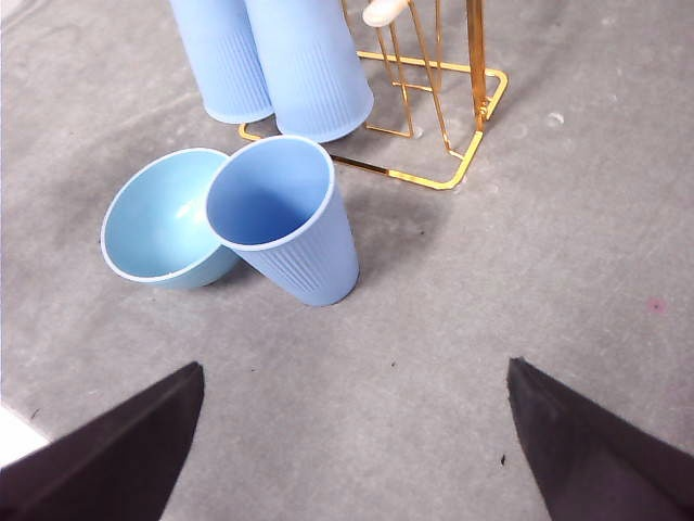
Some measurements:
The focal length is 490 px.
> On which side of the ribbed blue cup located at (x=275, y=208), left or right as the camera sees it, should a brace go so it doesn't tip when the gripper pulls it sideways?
Right
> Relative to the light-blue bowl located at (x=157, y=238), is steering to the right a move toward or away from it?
Away from
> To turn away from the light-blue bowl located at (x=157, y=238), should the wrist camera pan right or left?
Right
